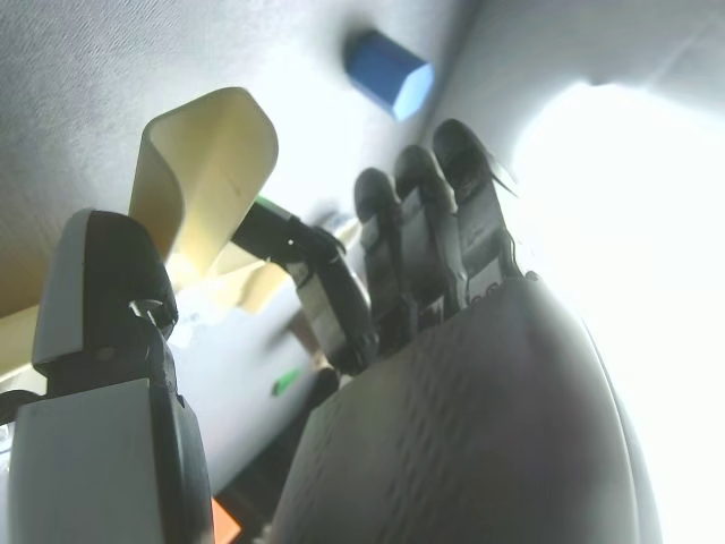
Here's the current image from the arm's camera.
How far off is point [509, 92] from whoever took this picture?
=> It's roughly 281 millimetres from the lens.
Which is nearer to us in this shot, point [79, 83] or point [244, 363]?
=> Point [79, 83], I think.
Point [112, 77] is less than 50 millimetres from camera, true? (Y/N)
=> N
distance camera point [619, 62]
=> Its depth is about 224 millimetres.
What is the distance between the camera and point [629, 243]?
=> It's roughly 283 millimetres from the lens.
